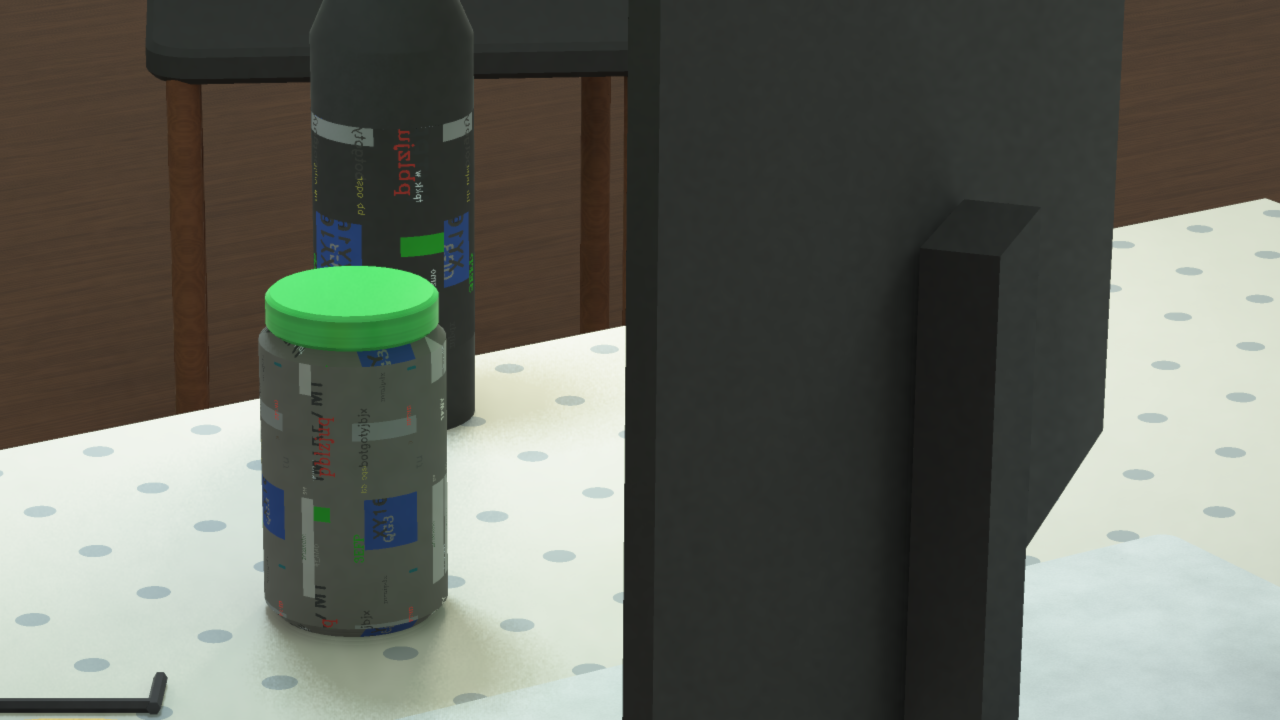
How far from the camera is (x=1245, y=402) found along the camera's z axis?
192.0cm

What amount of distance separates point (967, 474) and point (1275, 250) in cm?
97.0

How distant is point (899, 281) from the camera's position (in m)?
1.189

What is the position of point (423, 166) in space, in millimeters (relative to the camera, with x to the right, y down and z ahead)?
(-100, -89, 1823)

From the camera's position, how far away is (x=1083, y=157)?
56.56 inches

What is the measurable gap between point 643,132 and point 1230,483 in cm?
91.9

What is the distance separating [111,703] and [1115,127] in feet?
1.482

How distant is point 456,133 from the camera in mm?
1830

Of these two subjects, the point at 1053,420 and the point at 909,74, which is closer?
the point at 909,74

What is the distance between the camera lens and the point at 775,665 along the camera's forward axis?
3.608ft

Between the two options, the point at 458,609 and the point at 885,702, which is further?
the point at 458,609

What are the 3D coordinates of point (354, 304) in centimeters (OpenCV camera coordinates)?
(-11.6, -2.2, 160.3)

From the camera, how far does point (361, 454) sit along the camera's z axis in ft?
5.259

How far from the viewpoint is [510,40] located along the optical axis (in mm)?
3280

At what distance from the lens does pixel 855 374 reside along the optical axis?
1.150 meters

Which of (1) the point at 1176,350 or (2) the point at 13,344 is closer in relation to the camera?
(1) the point at 1176,350

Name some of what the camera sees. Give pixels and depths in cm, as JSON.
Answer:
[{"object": "jar", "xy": [353, 450], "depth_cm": 160.2}]

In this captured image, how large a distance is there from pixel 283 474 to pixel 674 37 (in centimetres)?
70.1
